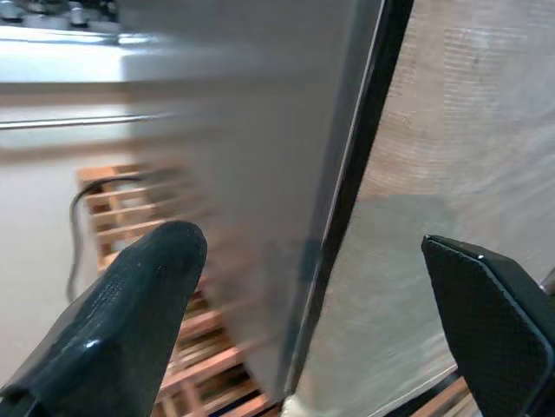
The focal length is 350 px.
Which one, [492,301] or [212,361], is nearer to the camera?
[492,301]

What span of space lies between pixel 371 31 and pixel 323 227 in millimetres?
75

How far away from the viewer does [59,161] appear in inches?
18.39

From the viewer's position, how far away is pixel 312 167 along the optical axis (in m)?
0.142

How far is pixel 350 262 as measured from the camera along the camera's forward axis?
154mm

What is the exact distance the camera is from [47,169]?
46.5 cm

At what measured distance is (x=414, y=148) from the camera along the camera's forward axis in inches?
5.01

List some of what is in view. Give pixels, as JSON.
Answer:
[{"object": "tall fridge", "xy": [261, 218]}]

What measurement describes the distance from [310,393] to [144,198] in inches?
12.41

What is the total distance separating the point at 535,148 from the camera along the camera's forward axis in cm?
15.7

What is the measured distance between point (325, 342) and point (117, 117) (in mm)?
426

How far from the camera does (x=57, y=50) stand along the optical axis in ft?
1.340

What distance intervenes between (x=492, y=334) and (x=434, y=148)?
0.077m

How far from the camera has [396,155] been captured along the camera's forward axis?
0.419ft

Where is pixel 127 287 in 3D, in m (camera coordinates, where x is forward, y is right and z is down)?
(0.064, -0.028, 0.014)

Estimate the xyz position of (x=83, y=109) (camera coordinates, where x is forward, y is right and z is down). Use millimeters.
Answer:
(449, -258, -129)

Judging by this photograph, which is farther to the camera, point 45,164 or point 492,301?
point 45,164

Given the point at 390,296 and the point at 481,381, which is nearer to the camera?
the point at 481,381
